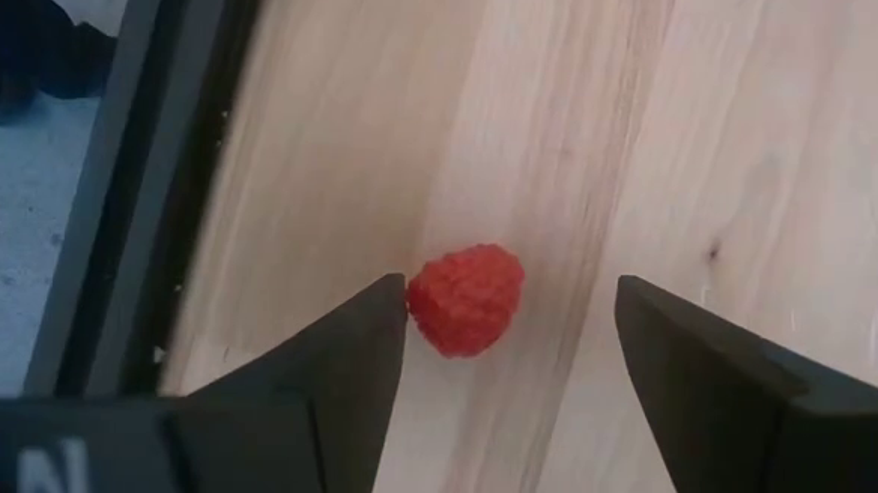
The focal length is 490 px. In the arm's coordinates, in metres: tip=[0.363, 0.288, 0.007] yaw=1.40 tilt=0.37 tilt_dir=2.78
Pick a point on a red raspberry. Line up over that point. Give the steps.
Red raspberry: pixel (466, 298)
Where the gripper would land: (518, 300)
Error right in the picture ≈ -0.011 m
Error up in the picture ≈ 0.001 m
Picture right, in the arm's axes = (cos(yaw), sin(yaw)) = (cos(1.40), sin(1.40)) = (0.170, 0.985)
Picture up, in the arm's axes = (-sin(yaw), cos(yaw)) = (-0.985, 0.170)
Move = error right × picture right + error up × picture up = -0.011 × (0.170, 0.985) + 0.001 × (-0.985, 0.170) = (-0.003, -0.011) m
Target = tip + move = (0.363, 0.288) + (-0.003, -0.011) = (0.360, 0.277) m
Length of the move = √((-0.003)² + (-0.011)²) = 0.011 m
Already lined up (within 0.02 m)? 0.011 < 0.02, so yes
